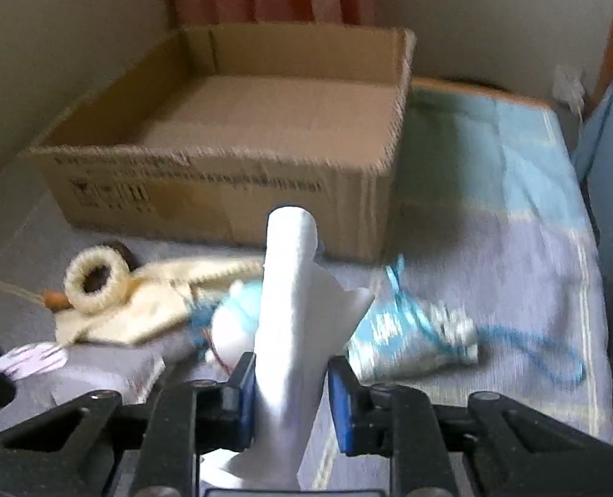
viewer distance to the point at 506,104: 0.446 meters
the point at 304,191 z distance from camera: 0.266 meters
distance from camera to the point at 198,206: 0.295 meters
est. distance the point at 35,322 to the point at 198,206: 0.145 meters
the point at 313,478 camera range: 0.210 meters
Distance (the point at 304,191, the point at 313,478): 0.158 meters
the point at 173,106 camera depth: 0.442 meters
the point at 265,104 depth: 0.436 meters
